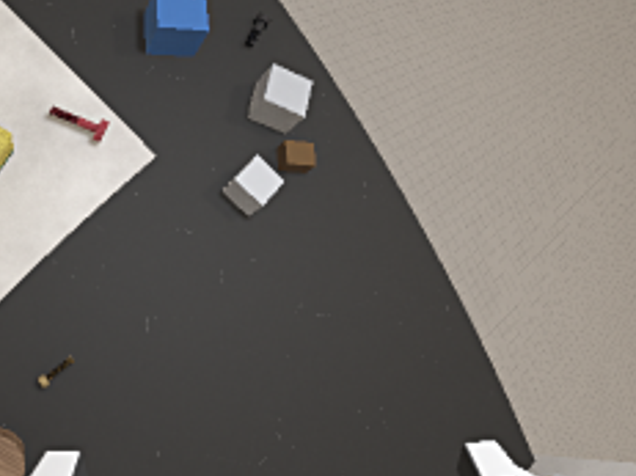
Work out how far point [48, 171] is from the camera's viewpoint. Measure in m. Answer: 0.418 metres
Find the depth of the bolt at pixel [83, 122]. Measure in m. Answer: 0.429 metres
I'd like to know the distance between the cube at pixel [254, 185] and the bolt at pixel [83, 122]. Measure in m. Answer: 0.151 metres
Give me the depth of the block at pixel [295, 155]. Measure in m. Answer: 0.512 metres
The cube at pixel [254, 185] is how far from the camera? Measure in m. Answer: 0.470 metres
